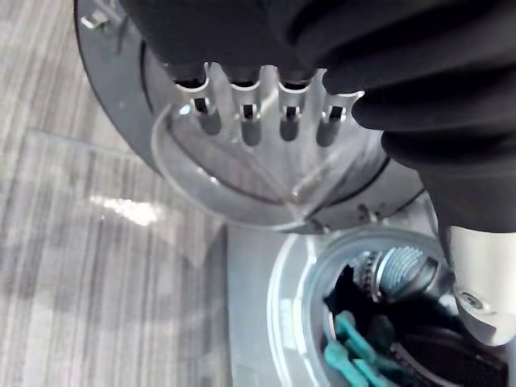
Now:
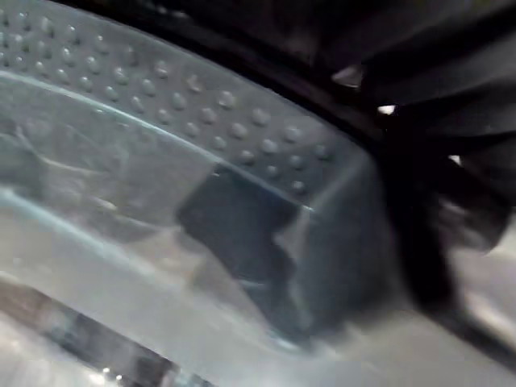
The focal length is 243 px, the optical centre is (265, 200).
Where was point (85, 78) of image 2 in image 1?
out of view
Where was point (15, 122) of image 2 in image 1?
out of view
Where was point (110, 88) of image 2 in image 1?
out of view
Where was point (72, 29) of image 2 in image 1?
out of view
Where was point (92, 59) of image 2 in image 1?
out of view
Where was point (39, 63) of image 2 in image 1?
out of view
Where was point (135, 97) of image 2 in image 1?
out of view
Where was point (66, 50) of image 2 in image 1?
out of view
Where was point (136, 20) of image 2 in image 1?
out of view
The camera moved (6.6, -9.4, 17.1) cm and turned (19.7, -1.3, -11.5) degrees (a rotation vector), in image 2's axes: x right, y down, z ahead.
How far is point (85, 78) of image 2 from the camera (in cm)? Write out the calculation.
In image 1: out of view, so can't triangulate
Depth by eye ~ 14.0 cm
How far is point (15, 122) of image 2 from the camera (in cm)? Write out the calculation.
In image 1: out of view, so can't triangulate
Depth by eye ~ 15.4 cm
